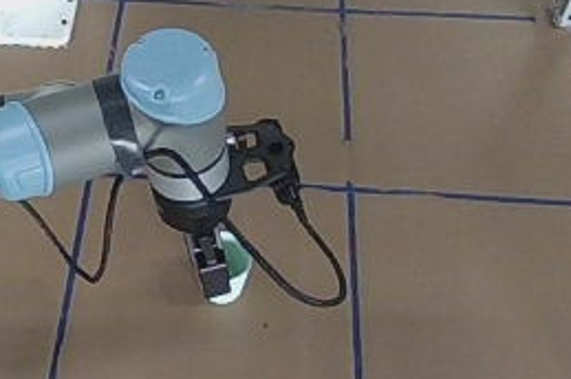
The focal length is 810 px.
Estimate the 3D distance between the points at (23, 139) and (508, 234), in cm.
82.9
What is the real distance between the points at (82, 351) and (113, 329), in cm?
5.1
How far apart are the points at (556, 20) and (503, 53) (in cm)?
12.2
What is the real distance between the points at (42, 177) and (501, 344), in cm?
73.2
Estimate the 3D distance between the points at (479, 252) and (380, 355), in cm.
22.8
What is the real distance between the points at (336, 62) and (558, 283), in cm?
50.8
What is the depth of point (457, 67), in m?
1.390
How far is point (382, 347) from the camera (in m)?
1.088
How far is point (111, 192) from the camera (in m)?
1.226
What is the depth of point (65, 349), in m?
1.086
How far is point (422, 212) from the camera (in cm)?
121.4
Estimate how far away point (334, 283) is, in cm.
114.5
